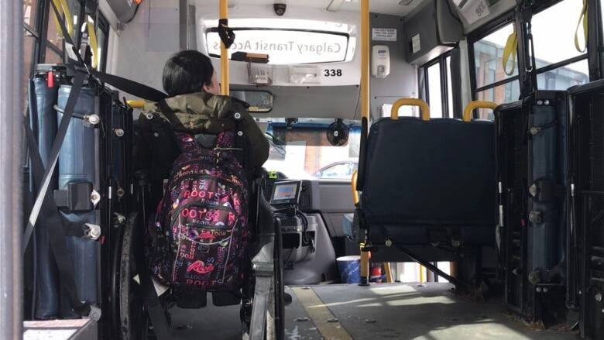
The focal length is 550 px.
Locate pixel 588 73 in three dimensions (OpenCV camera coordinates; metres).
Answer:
(1.78, -0.60, 3.38)

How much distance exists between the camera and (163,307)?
7.89ft

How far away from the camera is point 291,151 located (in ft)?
19.6

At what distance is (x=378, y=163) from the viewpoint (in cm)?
360

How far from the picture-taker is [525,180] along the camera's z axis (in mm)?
3125

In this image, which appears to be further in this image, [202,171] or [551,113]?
[551,113]

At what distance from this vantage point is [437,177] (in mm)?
3617

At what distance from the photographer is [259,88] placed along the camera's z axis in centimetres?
545

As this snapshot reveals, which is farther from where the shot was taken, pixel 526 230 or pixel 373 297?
pixel 373 297

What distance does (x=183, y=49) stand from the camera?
197 inches

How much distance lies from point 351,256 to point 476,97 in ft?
6.76

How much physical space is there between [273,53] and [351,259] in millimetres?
2221

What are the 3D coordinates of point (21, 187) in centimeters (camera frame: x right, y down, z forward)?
(-45, 3, 87)

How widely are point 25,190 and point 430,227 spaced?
8.49 feet

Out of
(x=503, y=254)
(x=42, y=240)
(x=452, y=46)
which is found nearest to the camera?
(x=42, y=240)

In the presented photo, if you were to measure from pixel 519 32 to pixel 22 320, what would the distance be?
330 cm

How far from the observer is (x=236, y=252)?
88.4 inches

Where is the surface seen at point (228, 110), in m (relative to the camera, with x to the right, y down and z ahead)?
(-0.31, -0.25, 2.33)

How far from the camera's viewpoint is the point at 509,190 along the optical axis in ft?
10.7

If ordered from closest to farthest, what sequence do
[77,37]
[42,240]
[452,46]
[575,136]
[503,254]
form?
[42,240]
[77,37]
[575,136]
[503,254]
[452,46]

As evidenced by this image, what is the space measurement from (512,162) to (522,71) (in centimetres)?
87

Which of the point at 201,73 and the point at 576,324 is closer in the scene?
the point at 201,73

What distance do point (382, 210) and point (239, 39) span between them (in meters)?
2.47
